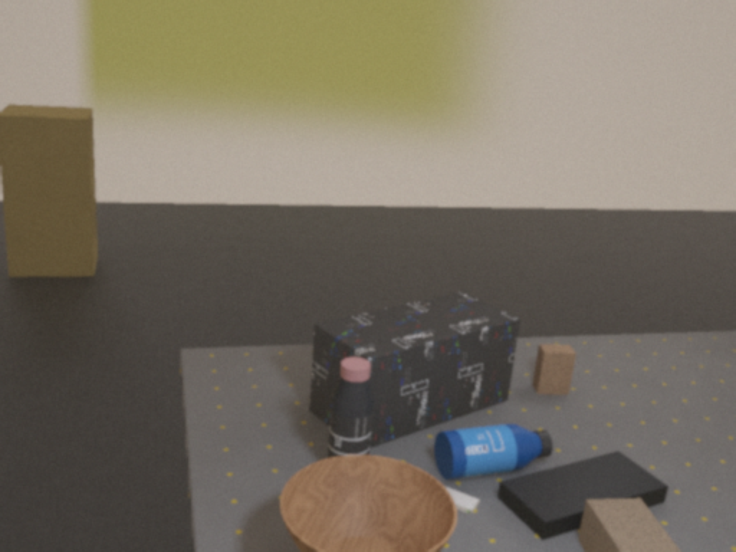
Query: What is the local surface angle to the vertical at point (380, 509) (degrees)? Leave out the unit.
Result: 35
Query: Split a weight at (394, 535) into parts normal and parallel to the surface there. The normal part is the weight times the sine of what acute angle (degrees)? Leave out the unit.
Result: 38
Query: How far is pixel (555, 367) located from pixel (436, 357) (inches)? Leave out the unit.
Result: 8
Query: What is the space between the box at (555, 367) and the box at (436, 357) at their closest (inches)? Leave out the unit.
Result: 2
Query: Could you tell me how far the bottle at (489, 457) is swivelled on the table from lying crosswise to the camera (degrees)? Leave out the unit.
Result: 19
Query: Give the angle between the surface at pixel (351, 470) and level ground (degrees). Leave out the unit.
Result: 66
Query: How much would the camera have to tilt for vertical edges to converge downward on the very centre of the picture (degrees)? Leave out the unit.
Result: 70
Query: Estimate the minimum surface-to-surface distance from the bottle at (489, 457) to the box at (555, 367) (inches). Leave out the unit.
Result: 6
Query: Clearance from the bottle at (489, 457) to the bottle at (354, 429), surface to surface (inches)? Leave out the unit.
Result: 3
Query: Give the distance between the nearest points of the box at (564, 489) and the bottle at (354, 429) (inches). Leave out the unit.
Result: 5
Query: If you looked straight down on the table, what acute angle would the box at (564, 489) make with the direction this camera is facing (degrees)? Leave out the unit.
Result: 61
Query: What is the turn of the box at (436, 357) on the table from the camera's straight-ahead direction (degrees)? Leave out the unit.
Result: 51
